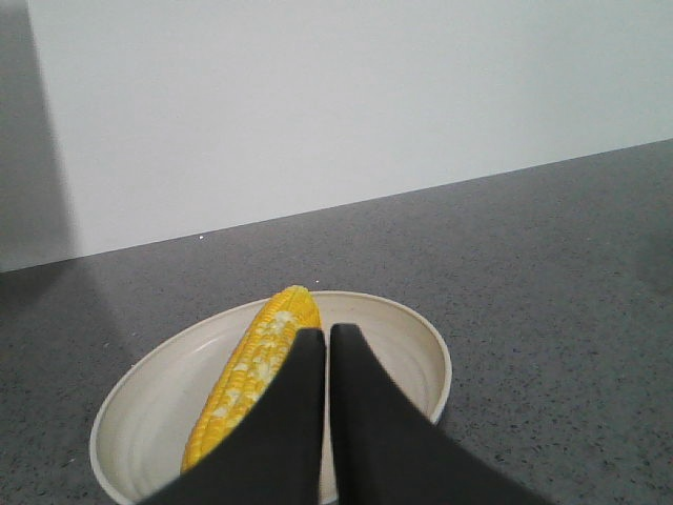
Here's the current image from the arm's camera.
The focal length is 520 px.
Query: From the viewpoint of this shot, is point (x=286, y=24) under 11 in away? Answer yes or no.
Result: no
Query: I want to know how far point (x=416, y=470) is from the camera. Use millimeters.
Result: About 65 mm from the camera.
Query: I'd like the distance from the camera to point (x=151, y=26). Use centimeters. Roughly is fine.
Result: I'd say 59 cm.
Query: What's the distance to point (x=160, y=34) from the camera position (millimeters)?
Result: About 593 mm.
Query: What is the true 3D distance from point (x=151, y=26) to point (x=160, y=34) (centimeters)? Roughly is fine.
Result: Just about 1 cm.
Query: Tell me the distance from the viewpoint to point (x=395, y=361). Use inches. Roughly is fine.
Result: Its depth is about 12 in.
